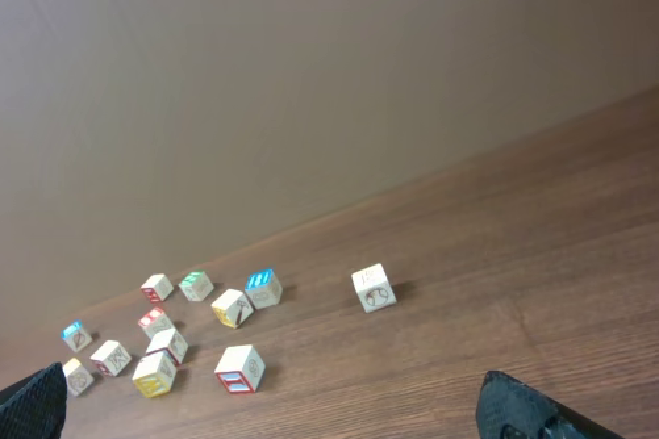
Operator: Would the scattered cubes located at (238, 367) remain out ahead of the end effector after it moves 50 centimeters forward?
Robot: no
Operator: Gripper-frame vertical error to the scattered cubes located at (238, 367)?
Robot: down by 18.5 centimeters
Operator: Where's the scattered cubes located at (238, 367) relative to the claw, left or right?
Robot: left
